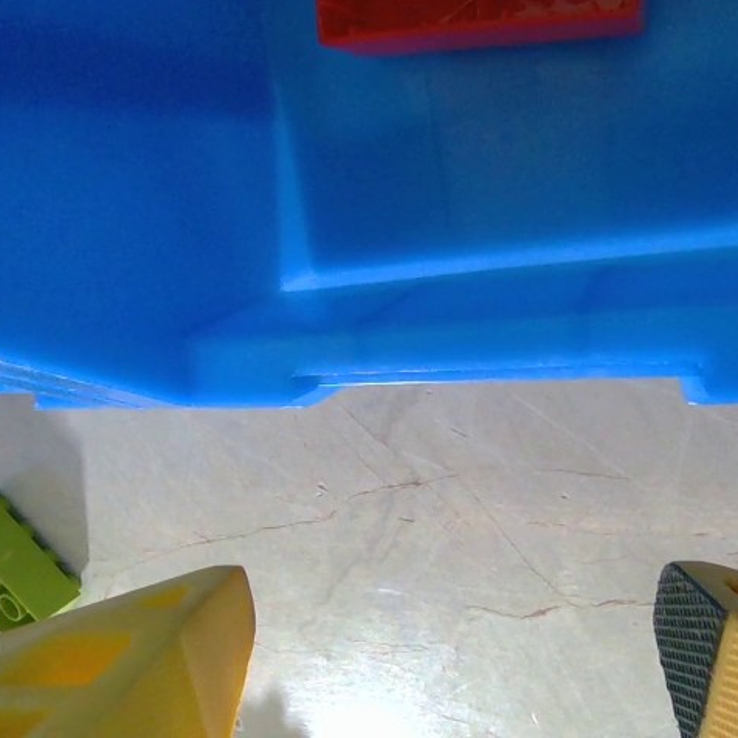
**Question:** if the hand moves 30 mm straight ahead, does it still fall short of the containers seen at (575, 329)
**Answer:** no

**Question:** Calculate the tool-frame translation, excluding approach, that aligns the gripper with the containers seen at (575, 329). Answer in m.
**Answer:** 0.018 to the right, then 0.037 up

